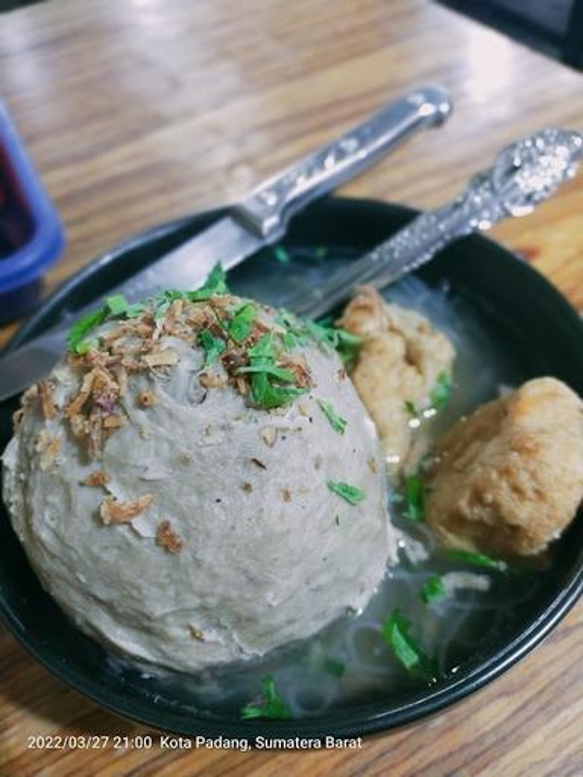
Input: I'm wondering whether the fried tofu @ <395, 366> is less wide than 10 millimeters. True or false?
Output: False
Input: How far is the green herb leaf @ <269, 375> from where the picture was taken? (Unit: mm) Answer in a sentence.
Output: In camera coordinates, the green herb leaf @ <269, 375> has a depth of 287 millimeters.
